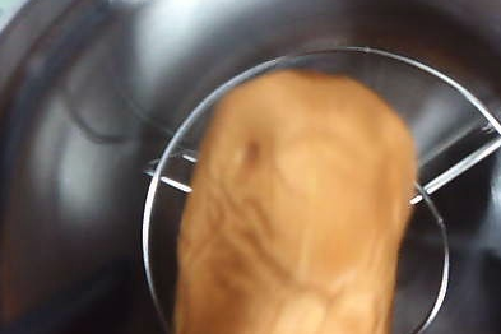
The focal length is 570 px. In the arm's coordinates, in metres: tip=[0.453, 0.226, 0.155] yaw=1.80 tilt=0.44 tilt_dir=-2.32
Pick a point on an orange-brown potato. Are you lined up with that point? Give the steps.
Orange-brown potato: at (290, 251)
Where the gripper would land: (310, 274)
Offset right in the image ≈ 0.000 m
Offset up in the image ≈ 0.008 m
Image right, in the arm's axes = (cos(yaw), sin(yaw)) = (cos(1.80), sin(1.80)) = (-0.227, 0.974)
Image up, in the arm's axes = (-sin(yaw), cos(yaw)) = (-0.974, -0.227)
Move = offset right · image right + offset up · image up = 0.000 · (-0.227, 0.974) + 0.008 · (-0.974, -0.227) = (-0.008, -0.002) m
Target = tip + move = (0.453, 0.226) + (-0.008, -0.002) = (0.445, 0.224) m
Length of the move = √((-0.008)² + (-0.002)²) = 0.008 m
Lined up (within 0.02 m)? 0.008 < 0.02, so yes
